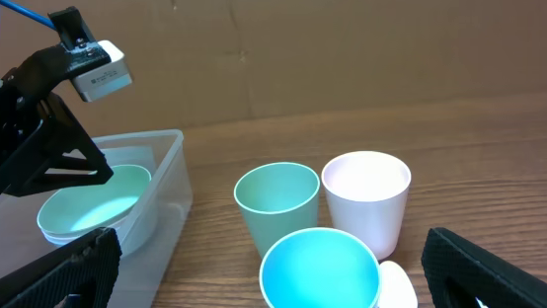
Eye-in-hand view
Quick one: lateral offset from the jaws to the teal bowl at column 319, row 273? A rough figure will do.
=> right 4 cm
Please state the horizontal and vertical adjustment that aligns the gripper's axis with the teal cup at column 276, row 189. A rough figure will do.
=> right 1 cm, down 12 cm
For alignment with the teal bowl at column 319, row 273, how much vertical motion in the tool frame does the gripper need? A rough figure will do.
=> down 13 cm
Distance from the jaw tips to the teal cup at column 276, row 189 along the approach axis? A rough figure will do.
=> 20 cm
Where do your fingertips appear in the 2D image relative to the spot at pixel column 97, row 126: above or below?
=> below
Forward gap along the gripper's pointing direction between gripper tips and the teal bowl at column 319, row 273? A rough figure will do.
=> 10 cm
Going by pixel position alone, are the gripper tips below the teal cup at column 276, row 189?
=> yes
